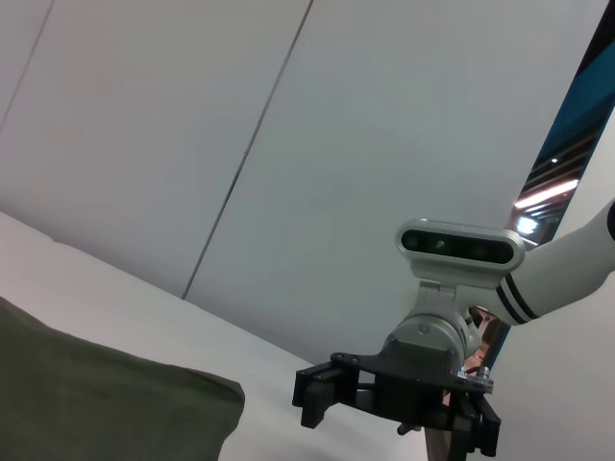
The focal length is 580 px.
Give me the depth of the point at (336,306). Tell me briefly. Around 0.834 m.
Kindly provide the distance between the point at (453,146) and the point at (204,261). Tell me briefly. ~0.391 m
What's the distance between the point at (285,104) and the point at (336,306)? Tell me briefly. Roughly 0.300 m in a straight line.
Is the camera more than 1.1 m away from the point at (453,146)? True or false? false
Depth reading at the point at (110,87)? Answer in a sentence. That's 0.873 m.
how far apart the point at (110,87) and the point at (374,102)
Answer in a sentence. I get 0.388 m.
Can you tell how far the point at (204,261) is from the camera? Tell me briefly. Around 0.859 m.
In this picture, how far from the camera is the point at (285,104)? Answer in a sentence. The depth is 0.843 m.
